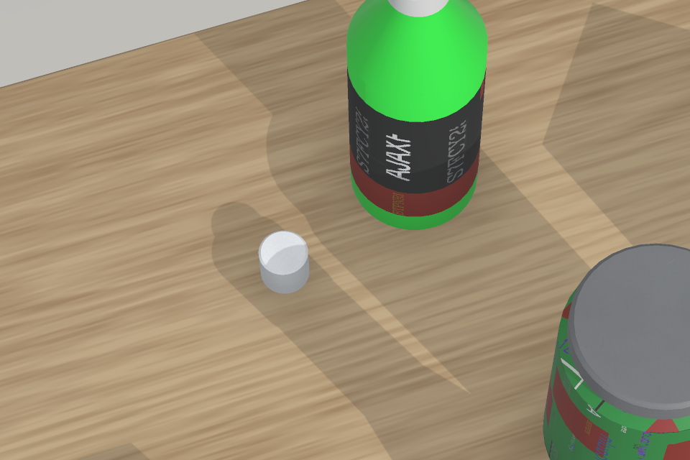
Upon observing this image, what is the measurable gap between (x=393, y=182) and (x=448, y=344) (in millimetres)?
87

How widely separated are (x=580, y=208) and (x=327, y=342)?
0.496 ft

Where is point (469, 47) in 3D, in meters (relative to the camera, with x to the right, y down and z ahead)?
(0.058, -0.084, 1.005)

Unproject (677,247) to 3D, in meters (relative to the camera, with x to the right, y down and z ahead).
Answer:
(0.148, 0.008, 0.969)

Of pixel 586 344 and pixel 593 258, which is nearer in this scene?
pixel 586 344

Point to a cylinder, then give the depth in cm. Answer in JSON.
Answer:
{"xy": [284, 261], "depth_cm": 108.9}

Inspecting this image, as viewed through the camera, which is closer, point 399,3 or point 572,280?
point 399,3

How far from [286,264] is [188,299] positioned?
5.7 cm

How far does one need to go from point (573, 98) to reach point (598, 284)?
0.714ft

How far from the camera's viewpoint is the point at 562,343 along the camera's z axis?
3.177 feet

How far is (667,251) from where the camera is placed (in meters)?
0.97

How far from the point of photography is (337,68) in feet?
3.83

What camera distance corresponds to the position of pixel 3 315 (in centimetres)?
110.5

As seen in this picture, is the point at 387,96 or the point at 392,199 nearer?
the point at 387,96

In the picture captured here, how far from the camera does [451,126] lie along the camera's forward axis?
3.397 ft

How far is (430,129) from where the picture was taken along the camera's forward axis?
3.381 feet

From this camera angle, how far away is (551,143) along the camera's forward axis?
1145 mm

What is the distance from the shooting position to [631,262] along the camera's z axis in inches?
38.01
